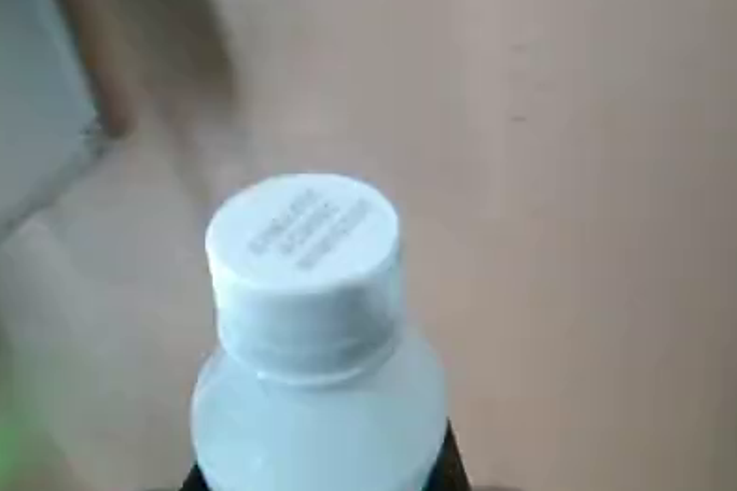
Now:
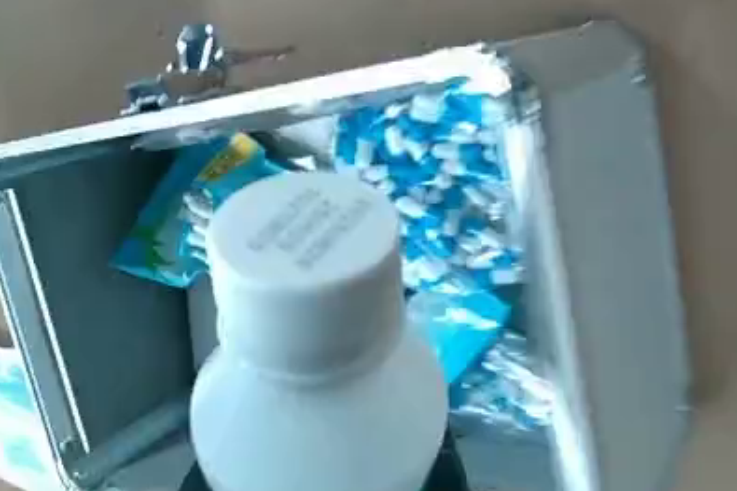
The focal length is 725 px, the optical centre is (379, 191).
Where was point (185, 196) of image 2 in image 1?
out of view
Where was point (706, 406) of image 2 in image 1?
[130, 136]
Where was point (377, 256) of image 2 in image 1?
moved
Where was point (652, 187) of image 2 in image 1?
out of view
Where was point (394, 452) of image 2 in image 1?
moved
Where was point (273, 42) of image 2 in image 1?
out of view
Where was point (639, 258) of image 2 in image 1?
out of view
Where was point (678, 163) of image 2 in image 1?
out of view
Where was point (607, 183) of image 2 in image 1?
out of view
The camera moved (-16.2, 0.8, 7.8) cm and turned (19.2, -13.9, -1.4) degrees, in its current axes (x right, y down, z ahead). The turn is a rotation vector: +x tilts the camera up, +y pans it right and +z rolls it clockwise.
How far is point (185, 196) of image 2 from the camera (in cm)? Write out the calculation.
Same point in image 1: out of view, so can't triangulate
Depth by eye ≈ 34.4 cm
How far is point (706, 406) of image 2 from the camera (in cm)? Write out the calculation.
Same point in image 1: (130, 136)
Lens distortion: small
Corrected for the turn = (130, 136) rotated by (-19.2, 13.9, 1.4) degrees = (310, 377)
Disparity in x = 310 - 706 = -396 px
Pixels from centre = 310 - 379 = -69 px
Depth = (focal length · move right - pixels from centre · move ahead) / disparity = (725 · (-16.2) - (-69) · 7.8) / (-396) = (-11745 - (-538.2)) / (-396) = -11206.8 / (-396) = 28.3 cm
